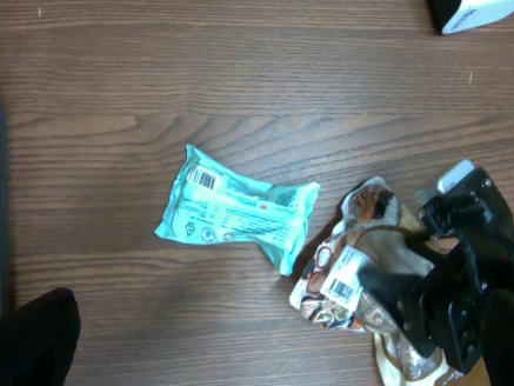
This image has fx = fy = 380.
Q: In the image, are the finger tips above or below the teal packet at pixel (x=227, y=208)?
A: below
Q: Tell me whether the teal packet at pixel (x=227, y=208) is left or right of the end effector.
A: left
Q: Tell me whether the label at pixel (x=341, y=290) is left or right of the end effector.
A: right
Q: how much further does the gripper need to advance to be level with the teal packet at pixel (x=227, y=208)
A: around 21.1 centimeters
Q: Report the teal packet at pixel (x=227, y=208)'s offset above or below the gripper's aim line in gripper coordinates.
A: down by 9.8 centimeters
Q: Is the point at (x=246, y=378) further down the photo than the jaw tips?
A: yes
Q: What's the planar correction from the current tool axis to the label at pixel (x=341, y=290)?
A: right by 6.0 centimeters, then down by 16.9 centimeters
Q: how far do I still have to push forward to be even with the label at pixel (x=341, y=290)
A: around 18.9 centimeters
